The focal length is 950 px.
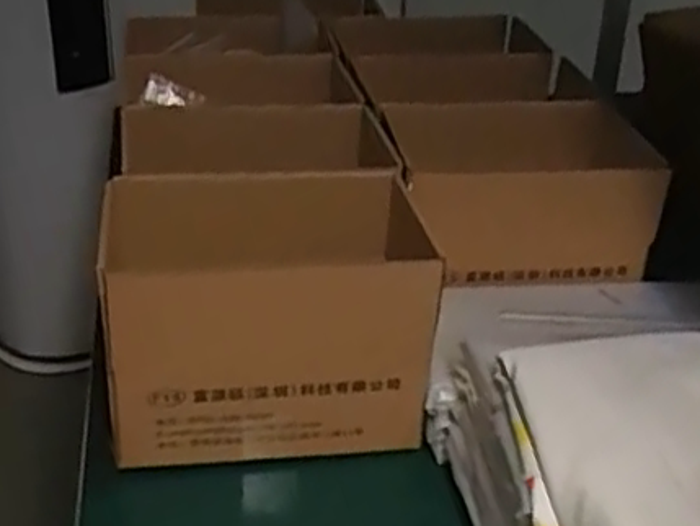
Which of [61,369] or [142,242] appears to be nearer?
[142,242]

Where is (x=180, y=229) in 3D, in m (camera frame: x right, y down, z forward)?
(-0.159, -0.031, 0.885)

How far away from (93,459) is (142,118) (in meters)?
0.393

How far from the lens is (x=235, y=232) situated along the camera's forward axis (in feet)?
2.960

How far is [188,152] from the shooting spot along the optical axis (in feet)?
3.367

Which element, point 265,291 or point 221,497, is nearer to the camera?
point 265,291

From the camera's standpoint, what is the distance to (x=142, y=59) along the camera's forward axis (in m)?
1.133

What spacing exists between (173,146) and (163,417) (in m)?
0.370

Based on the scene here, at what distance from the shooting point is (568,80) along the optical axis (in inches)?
44.54

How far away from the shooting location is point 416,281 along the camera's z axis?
730 millimetres

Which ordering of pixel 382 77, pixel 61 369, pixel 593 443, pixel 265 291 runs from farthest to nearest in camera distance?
1. pixel 61 369
2. pixel 382 77
3. pixel 265 291
4. pixel 593 443

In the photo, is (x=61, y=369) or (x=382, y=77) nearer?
(x=382, y=77)

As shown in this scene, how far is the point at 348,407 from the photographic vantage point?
2.554ft

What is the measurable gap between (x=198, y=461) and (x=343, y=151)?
14.43 inches

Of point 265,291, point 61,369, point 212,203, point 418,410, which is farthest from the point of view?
point 61,369

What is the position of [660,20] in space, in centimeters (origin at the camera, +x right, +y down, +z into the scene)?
(37.9, -29.7, 117.1)

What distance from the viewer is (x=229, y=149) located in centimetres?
101.5

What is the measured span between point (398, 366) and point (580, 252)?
0.258 meters

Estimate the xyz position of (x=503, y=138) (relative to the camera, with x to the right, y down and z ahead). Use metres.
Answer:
(0.166, -0.135, 1.032)

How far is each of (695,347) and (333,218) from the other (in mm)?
381

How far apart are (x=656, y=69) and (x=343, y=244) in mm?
532

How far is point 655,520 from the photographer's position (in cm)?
55.8

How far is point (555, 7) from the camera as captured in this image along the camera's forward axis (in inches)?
58.77
